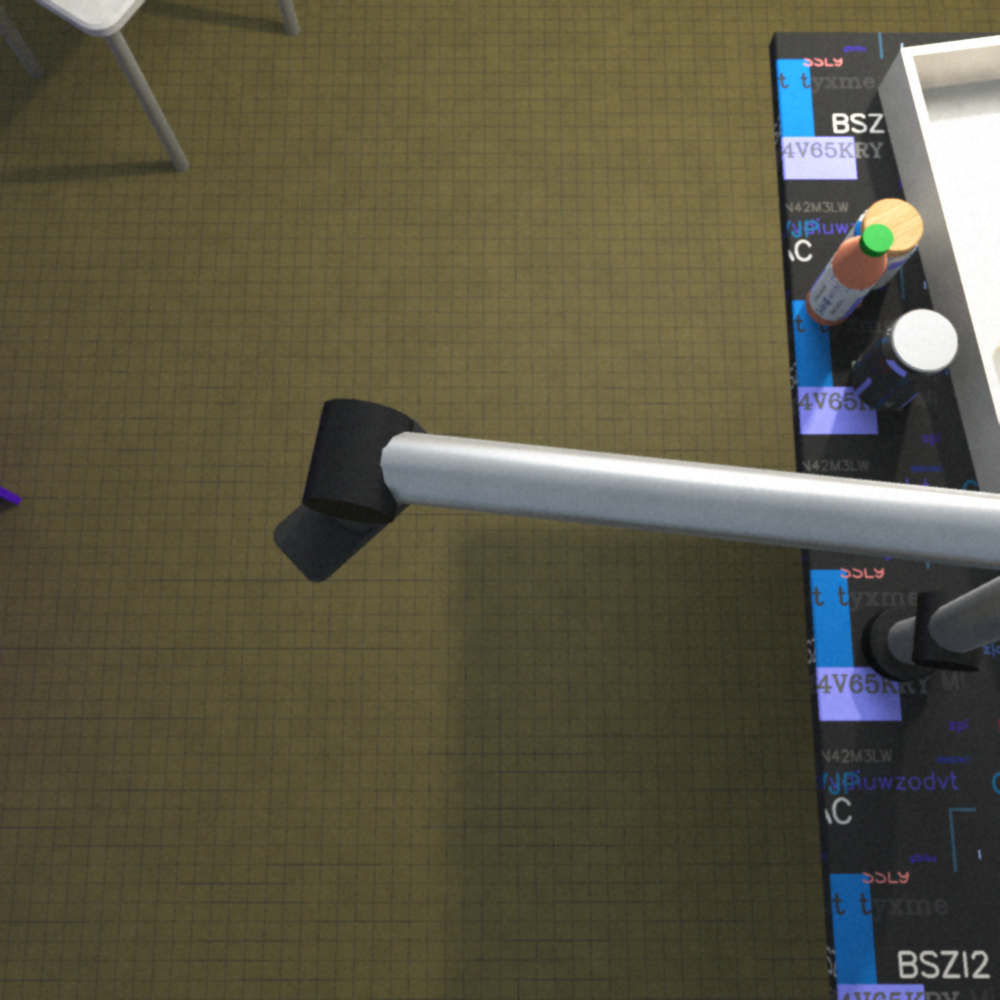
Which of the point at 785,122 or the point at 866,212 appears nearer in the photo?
the point at 866,212

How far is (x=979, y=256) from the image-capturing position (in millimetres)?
1226

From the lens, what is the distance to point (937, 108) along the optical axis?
4.160ft

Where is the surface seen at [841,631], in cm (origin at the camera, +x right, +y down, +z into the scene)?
(35.7, 13.8, 113.2)

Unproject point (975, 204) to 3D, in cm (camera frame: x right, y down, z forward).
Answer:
(54.5, -33.9, 124.0)

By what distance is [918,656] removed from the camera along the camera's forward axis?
3.247 ft

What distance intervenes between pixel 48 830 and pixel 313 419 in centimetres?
87.7

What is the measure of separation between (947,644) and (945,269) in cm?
44.5

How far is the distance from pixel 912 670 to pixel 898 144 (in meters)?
0.602

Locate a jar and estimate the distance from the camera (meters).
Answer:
[904, 360], 1.070 meters

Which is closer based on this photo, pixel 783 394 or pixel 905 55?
pixel 905 55

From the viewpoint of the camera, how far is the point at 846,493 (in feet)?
2.064

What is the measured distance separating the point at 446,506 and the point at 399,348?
1.495 m

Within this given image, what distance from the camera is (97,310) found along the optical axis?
2.134 meters

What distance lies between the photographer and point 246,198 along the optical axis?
2190 mm

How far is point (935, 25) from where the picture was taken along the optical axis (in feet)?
7.512

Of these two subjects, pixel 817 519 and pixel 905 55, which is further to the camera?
pixel 905 55

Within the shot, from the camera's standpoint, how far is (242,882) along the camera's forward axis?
1894mm
